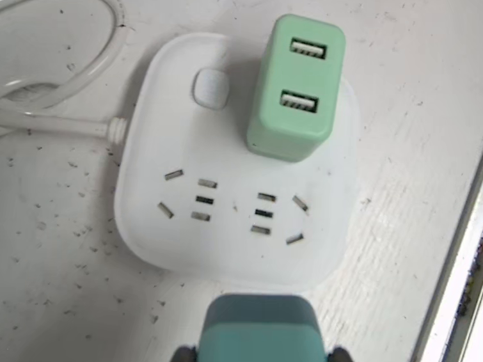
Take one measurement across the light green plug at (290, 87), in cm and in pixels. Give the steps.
True span ≈ 2.7 cm
Endpoints: (258, 80), (338, 98)
Span in the image = sqrt((338 - 258)^2 + (98 - 80)^2) = 82 px
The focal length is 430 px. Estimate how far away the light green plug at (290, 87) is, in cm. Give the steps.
Depth = focal length * true span / span in the image = 430 * 2.7 / 82 = 14.2 cm
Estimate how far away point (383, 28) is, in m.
0.238
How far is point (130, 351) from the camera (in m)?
0.188
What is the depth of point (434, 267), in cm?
21.2
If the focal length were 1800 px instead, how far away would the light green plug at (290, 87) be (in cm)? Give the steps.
Depth = focal length * true span / span in the image = 1800 * 2.7 / 82 = 59.3 cm
